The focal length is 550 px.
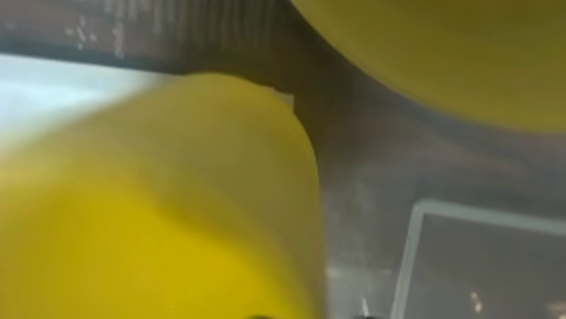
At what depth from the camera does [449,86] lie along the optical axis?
0.099 m

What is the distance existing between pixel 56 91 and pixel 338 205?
0.315 feet

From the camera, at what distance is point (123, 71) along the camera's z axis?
17.1 centimetres

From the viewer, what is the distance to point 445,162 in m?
0.167

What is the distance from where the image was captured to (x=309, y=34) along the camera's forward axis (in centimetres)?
16.2

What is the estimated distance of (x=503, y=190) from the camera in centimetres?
16.8

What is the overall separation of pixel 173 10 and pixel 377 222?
0.297 ft

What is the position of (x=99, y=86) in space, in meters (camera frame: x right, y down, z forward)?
(-0.057, -0.023, 0.172)

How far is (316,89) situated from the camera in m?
0.166

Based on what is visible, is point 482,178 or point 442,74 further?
point 482,178

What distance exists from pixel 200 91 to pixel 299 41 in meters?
0.033

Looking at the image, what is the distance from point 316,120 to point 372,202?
3.2cm

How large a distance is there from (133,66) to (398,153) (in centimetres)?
8.6

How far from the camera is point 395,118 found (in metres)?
0.166

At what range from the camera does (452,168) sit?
0.550 feet

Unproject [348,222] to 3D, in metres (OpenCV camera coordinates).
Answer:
(0.021, 0.020, 0.175)

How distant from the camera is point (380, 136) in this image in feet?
0.549

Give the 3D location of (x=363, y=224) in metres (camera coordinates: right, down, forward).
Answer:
(0.026, 0.021, 0.175)

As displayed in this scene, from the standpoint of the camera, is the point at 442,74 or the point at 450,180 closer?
the point at 442,74

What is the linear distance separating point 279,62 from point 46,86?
0.243ft
